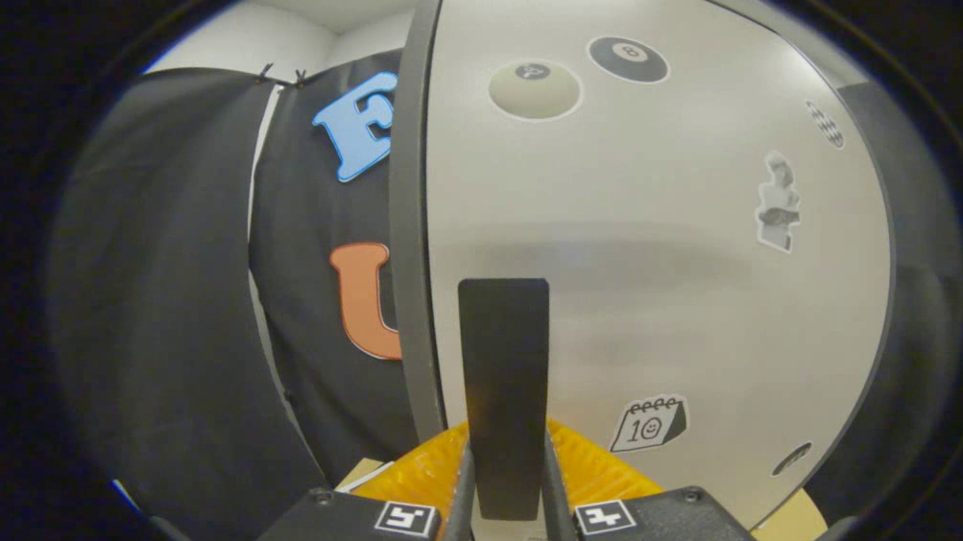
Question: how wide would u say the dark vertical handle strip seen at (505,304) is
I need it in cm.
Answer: 3.0

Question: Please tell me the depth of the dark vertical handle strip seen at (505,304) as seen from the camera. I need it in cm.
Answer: 10.5

